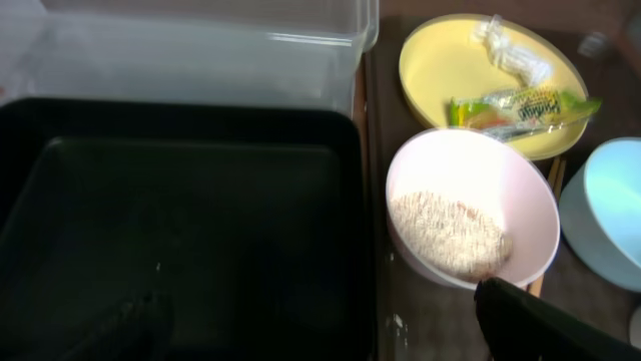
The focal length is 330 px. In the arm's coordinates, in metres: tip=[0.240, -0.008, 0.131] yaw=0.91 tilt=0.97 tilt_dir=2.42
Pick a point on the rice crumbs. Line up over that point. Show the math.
Rice crumbs: pixel (447, 233)
Going straight down, the gripper lands at: (301, 332)
Error right in the picture ≈ 0.104 m
Error up in the picture ≈ 0.068 m
Picture right, in the arm's axes = (cos(yaw), sin(yaw)) = (cos(0.91), sin(0.91)) = (0.614, 0.790)
Picture up, in the arm's axes = (-sin(yaw), cos(yaw)) = (-0.790, 0.614)
Move = error right × picture right + error up × picture up = 0.104 × (0.614, 0.790) + 0.068 × (-0.790, 0.614) = (0.010, 0.124) m
Goal = tip + move = (0.240, -0.008) + (0.010, 0.124) = (0.250, 0.116) m
Length of the move = √(0.010² + 0.124²) = 0.124 m
Lined up before the move (within 0.02 m)? 0.124 ≥ 0.02, so no
